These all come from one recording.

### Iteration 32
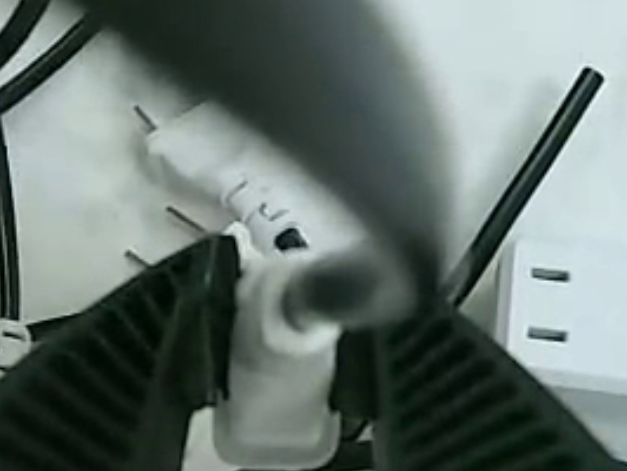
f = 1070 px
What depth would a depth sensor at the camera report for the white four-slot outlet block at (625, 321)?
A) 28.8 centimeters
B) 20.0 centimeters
B) 20.0 centimeters
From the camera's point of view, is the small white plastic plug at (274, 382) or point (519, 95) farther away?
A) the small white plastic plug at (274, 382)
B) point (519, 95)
B) point (519, 95)
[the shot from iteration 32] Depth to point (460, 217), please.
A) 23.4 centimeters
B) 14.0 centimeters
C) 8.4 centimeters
A) 23.4 centimeters
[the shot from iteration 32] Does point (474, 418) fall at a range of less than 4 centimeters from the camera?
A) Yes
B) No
B) No

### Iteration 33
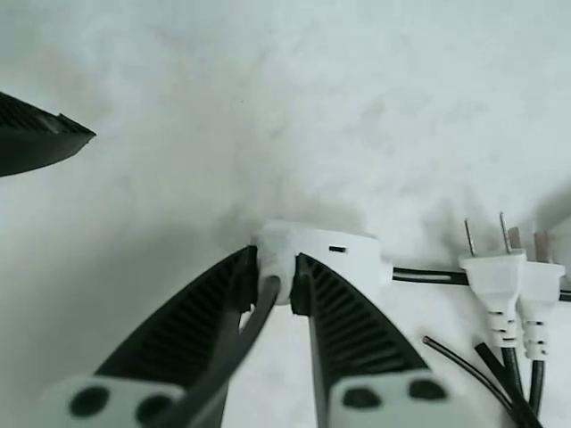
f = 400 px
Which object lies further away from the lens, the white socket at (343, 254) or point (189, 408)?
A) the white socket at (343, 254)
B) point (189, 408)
A) the white socket at (343, 254)

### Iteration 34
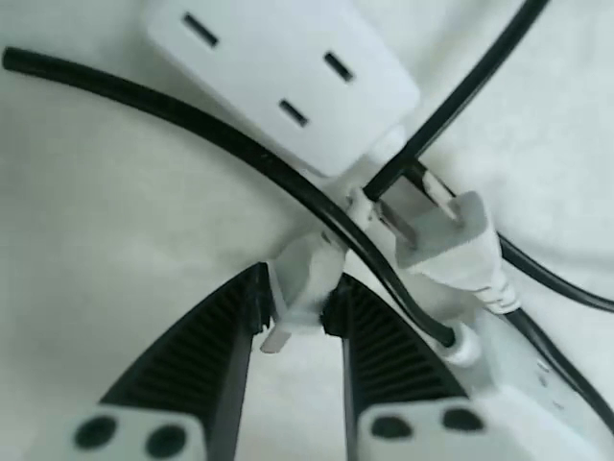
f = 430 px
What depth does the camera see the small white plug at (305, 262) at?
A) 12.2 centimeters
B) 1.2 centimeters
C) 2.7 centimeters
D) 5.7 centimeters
A) 12.2 centimeters
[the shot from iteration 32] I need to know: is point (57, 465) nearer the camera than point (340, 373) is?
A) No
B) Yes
B) Yes

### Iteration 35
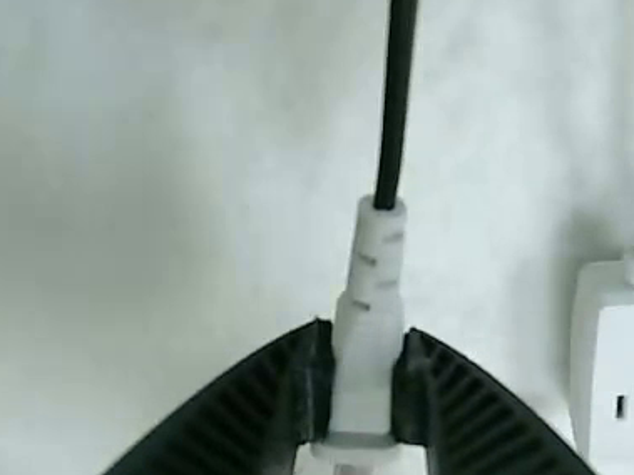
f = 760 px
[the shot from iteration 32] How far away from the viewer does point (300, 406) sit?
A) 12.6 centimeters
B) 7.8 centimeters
A) 12.6 centimeters
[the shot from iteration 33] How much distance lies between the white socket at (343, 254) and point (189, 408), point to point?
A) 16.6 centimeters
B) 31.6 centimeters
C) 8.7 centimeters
C) 8.7 centimeters
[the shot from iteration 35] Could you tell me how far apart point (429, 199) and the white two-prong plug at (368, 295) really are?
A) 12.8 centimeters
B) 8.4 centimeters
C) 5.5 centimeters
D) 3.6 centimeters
C) 5.5 centimeters
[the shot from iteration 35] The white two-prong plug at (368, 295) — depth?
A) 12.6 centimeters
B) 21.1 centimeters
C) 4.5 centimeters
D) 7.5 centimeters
A) 12.6 centimeters
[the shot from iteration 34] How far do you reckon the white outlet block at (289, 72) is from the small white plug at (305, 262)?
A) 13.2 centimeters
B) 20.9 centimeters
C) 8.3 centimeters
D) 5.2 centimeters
D) 5.2 centimeters
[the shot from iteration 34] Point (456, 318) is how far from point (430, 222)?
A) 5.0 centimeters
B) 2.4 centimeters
A) 5.0 centimeters
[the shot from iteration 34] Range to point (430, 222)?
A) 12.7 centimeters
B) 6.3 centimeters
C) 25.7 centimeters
A) 12.7 centimeters
